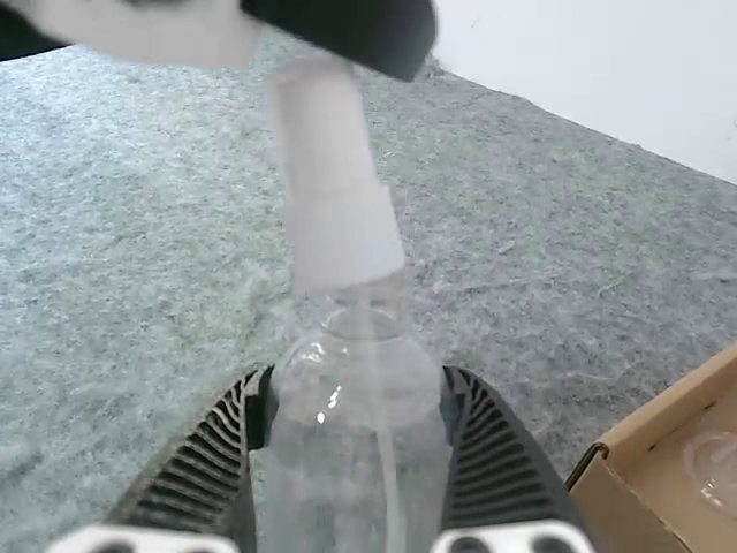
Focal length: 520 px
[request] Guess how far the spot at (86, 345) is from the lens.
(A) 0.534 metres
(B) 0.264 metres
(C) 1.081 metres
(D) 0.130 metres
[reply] (B) 0.264 metres
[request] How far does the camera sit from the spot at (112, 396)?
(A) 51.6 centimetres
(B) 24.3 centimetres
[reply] (B) 24.3 centimetres
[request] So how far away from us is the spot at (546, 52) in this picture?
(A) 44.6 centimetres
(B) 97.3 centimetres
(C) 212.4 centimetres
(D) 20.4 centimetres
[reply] (A) 44.6 centimetres
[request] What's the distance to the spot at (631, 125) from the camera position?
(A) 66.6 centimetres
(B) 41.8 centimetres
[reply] (B) 41.8 centimetres
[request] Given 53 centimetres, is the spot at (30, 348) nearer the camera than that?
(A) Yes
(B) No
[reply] (A) Yes
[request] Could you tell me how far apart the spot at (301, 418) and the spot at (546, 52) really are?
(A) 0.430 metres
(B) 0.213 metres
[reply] (A) 0.430 metres
